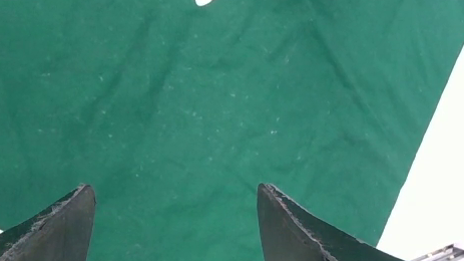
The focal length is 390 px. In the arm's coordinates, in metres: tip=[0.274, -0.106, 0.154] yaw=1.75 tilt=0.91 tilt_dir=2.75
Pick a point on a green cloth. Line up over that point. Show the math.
Green cloth: at (47, 56)
Spot straight below the gripper: (63, 139)
Error right in the image ≈ -0.008 m
Error up in the image ≈ 0.054 m
Image right, in the arm's axes = (cos(yaw), sin(yaw)) = (cos(1.75), sin(1.75)) = (-0.178, 0.984)
Image up, in the arm's axes = (-sin(yaw), cos(yaw)) = (-0.984, -0.178)
Move = error right × image right + error up × image up = -0.008 × (-0.178, 0.984) + 0.054 × (-0.984, -0.178) = (-0.052, -0.017) m
Goal = tip + move = (0.274, -0.106) + (-0.052, -0.017) = (0.222, -0.123) m
Length of the move = √((-0.052)² + (-0.017)²) = 0.055 m
Lined up already (within 0.02 m)? 0.055 ≥ 0.02, so no
